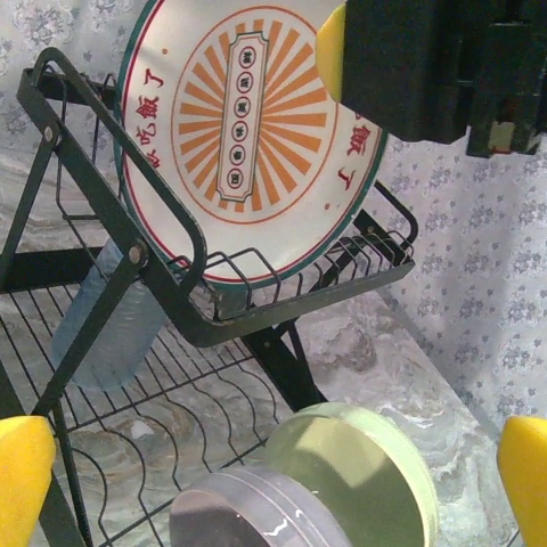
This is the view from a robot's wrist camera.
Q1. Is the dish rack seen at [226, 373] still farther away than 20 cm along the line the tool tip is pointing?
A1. yes

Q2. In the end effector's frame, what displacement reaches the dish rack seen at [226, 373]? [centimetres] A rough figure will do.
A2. left: 6 cm, down: 26 cm and forward: 35 cm

